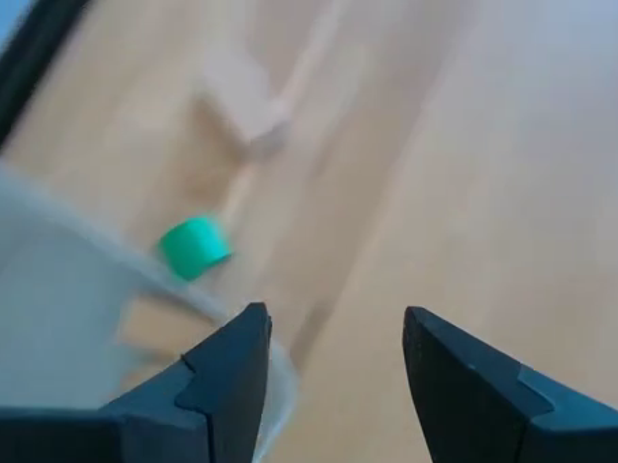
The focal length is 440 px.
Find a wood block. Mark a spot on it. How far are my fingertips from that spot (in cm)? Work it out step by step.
Where the fingertips would meet: pixel (339, 327), depth ≈ 11.0 cm
Wood block: pixel (249, 110), depth ≈ 27.2 cm
Ahead = object depth - fingertip depth = 27.2 - 11.0 = 16.2 cm
Right of the fingertips ≈ -4.0 cm
Down from the fingertips ≈ -10.5 cm
Straight-line distance = √(ahead² + right² + down²) = √(16.2² + (-4.0)² + (-10.5)²) = 19.7 cm
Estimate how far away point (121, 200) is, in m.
0.29
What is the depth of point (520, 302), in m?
0.29
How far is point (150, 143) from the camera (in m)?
0.30
